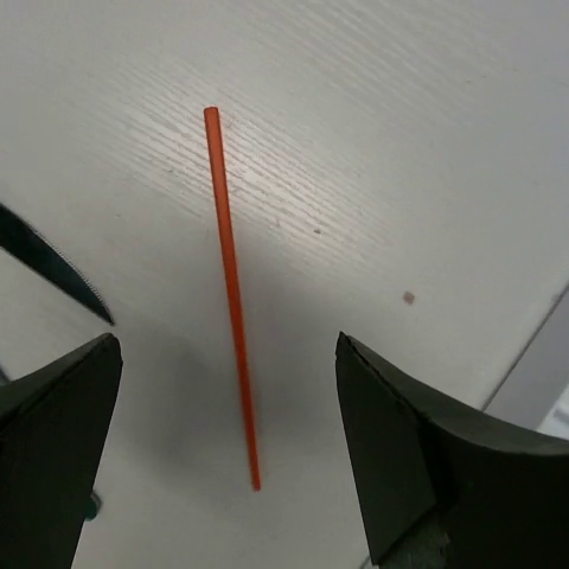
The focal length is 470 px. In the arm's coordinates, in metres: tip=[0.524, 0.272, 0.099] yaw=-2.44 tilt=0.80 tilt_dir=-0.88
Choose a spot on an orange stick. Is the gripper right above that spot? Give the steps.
Orange stick: at (232, 298)
Going straight down, the gripper lands at: (232, 312)
Offset right in the picture ≈ -0.001 m
Offset up in the picture ≈ 0.007 m
Picture right, in the arm's axes = (cos(yaw), sin(yaw)) = (cos(-2.44), sin(-2.44)) = (-0.764, -0.645)
Picture up, in the arm's axes = (-sin(yaw), cos(yaw)) = (0.645, -0.764)
Move = offset right × picture right + offset up × picture up = -0.001 × (-0.764, -0.645) + 0.007 × (0.645, -0.764) = (0.005, -0.005) m
Goal = tip + move = (0.524, 0.272) + (0.005, -0.005) = (0.529, 0.267) m
Distance to move = √(0.005² + (-0.005)²) = 0.007 m
Lined up (within 0.02 m)? 0.007 < 0.02, so yes
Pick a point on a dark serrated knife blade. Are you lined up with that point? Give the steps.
Dark serrated knife blade: at (11, 243)
Going straight down, the gripper lands at: (232, 312)
Offset right in the picture ≈ -0.106 m
Offset up in the picture ≈ 0.033 m
Picture right, in the arm's axes = (cos(yaw), sin(yaw)) = (cos(-2.44), sin(-2.44)) = (-0.764, -0.645)
Picture up, in the arm's axes = (-sin(yaw), cos(yaw)) = (0.645, -0.764)
Move = offset right × picture right + offset up × picture up = -0.106 × (-0.764, -0.645) + 0.033 × (0.645, -0.764) = (0.102, 0.043) m
Goal = tip + move = (0.524, 0.272) + (0.102, 0.043) = (0.626, 0.315) m
Distance to move = √(0.102² + 0.043²) = 0.111 m
Lined up (within 0.02 m)? 0.111 ≥ 0.02, so no
